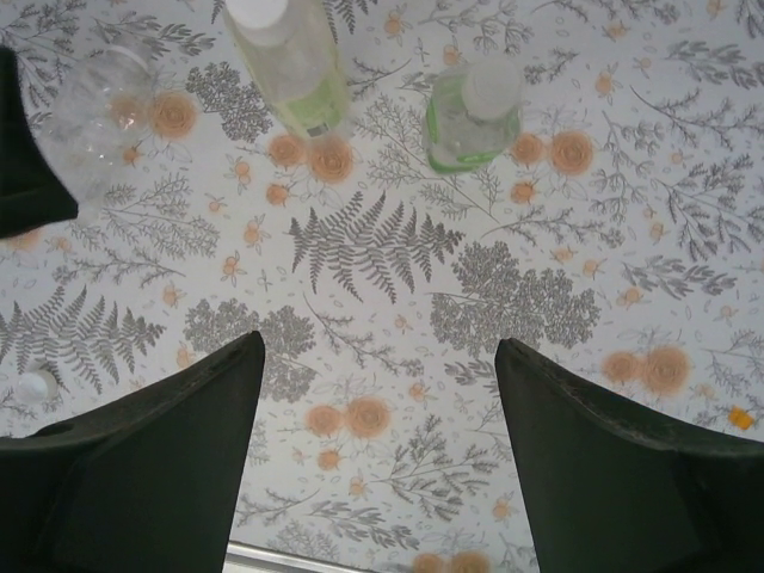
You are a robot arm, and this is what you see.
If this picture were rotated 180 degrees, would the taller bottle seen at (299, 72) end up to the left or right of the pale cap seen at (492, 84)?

right

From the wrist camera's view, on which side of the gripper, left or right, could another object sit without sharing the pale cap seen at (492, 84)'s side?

left

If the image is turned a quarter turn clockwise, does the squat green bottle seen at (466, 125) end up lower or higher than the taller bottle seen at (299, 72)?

lower

